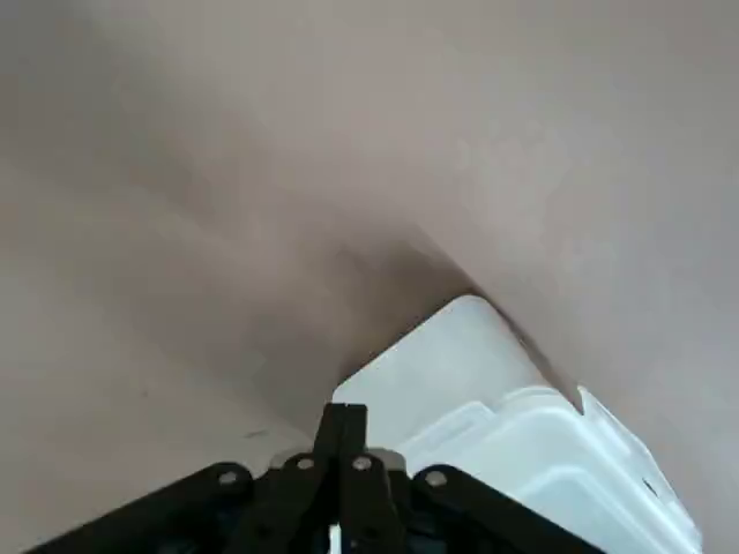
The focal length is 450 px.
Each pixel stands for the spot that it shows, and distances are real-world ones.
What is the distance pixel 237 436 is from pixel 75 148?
0.223 meters

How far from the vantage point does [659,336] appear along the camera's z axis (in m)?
0.333

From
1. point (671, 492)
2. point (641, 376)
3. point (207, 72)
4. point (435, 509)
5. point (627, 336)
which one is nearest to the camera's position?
point (435, 509)

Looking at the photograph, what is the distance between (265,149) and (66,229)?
0.400 feet

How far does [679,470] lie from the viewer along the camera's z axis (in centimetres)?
41.8

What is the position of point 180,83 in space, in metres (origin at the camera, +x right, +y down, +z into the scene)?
(-0.095, -0.099, 0.220)

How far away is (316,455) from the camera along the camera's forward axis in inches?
4.56

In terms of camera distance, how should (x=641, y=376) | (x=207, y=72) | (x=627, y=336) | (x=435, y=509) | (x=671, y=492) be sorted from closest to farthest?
1. (x=435, y=509)
2. (x=207, y=72)
3. (x=671, y=492)
4. (x=627, y=336)
5. (x=641, y=376)

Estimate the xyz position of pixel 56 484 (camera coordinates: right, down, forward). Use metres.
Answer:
(-0.246, 0.156, 0.346)

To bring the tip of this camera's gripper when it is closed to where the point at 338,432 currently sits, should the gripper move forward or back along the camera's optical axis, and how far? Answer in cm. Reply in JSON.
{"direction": "back", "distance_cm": 2.7}

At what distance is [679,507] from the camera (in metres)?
0.266

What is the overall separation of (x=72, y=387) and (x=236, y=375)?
0.361 feet

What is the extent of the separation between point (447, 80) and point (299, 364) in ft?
0.662

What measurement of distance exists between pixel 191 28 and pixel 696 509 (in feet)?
1.959

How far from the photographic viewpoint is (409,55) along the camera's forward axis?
224 mm

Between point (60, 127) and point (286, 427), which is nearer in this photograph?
point (60, 127)

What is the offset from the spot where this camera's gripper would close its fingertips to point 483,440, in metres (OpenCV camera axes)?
(0.058, 0.020, 0.044)

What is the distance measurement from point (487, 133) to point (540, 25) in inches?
2.22

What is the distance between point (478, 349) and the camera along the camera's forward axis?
24.1 centimetres

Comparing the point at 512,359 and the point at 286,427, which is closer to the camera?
the point at 512,359

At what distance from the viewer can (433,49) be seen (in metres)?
0.224

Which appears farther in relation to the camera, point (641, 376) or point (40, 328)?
point (641, 376)

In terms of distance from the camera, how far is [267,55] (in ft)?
0.716

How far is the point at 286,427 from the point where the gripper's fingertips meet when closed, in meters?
0.202

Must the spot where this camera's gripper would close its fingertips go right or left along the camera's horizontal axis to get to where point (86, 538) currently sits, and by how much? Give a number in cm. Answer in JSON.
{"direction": "left", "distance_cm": 4.5}

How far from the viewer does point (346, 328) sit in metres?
0.301

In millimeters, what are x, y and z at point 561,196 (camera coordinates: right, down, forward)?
(115, -52, 269)
